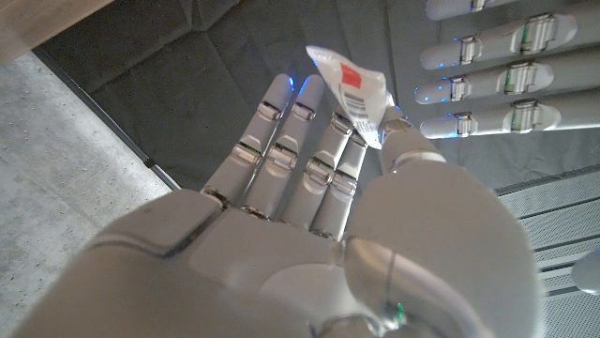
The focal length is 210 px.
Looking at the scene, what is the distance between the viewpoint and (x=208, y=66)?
52.2 centimetres

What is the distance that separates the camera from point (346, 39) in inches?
19.20

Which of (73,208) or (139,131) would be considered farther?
(139,131)

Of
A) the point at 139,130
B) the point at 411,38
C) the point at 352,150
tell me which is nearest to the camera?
the point at 352,150

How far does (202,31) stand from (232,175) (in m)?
0.530

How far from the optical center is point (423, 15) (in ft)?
1.515

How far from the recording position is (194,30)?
480mm

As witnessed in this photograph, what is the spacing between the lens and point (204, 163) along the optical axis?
2.251ft

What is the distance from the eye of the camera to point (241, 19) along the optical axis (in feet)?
1.532

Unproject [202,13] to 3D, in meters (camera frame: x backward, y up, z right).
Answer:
(-0.462, 0.333, -0.224)

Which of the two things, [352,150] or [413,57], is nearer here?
[352,150]

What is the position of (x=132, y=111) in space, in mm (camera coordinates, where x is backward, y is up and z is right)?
(-587, 169, -482)

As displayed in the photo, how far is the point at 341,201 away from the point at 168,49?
597mm

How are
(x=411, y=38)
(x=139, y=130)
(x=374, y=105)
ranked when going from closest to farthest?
1. (x=374, y=105)
2. (x=411, y=38)
3. (x=139, y=130)

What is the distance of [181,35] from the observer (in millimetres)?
486

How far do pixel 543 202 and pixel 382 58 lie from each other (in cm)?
89.3

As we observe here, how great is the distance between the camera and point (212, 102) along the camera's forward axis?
1.881 ft

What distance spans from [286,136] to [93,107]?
75.2cm

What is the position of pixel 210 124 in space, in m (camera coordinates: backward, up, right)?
(-0.608, 0.140, -0.273)

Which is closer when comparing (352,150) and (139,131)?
(352,150)

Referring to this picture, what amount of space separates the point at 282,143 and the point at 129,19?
60.2cm

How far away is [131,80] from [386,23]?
25.34 inches

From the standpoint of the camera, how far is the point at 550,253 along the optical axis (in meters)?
1.001
